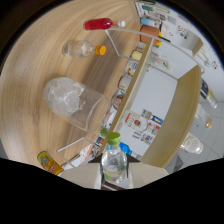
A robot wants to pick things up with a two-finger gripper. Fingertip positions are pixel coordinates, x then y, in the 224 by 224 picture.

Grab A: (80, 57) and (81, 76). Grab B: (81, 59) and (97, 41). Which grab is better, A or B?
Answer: B

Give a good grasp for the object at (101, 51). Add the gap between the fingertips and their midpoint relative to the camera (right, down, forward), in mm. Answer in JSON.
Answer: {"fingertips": [[87, 58], [91, 39]], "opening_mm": 40, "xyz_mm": [-41, -116, 124]}

